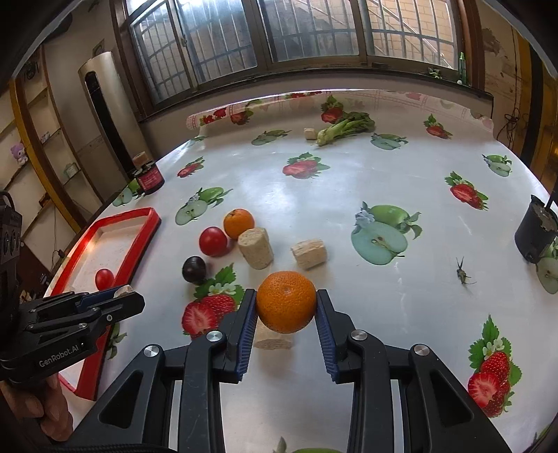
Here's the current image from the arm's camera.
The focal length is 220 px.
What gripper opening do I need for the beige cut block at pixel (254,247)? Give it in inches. Probably around 1.1 in.
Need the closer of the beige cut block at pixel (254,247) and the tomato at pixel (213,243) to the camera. The nearer one is the beige cut block.
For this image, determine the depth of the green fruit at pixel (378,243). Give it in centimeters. It's roughly 20.3 cm from the lens.
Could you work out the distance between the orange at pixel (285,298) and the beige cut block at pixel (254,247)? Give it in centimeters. ~9.1 cm
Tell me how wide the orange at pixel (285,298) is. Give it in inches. Approximately 1.2 in.
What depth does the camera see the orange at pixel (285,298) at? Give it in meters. That's 0.104 m.
